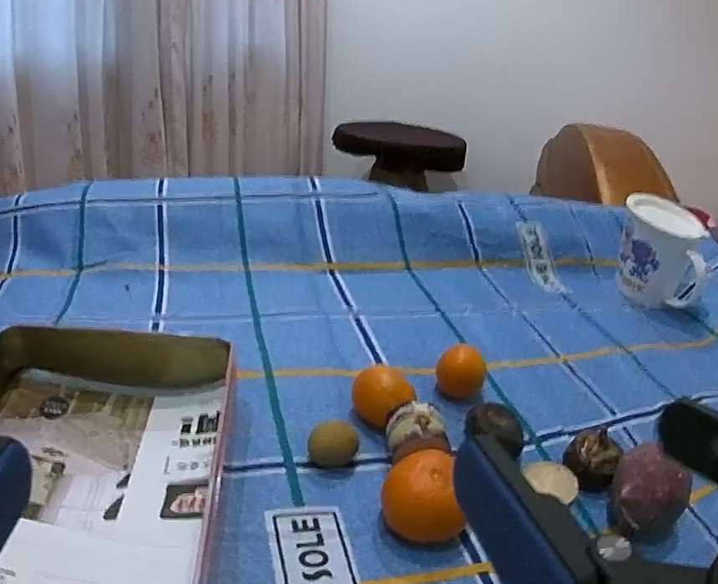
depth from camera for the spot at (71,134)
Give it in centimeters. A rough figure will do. approx. 111 cm
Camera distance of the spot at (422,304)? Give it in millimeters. approx. 442 mm
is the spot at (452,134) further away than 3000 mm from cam no
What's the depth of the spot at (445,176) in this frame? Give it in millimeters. approx. 2549 mm
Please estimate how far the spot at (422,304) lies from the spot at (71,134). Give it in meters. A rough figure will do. approx. 1.11 m
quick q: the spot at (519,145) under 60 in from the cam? no
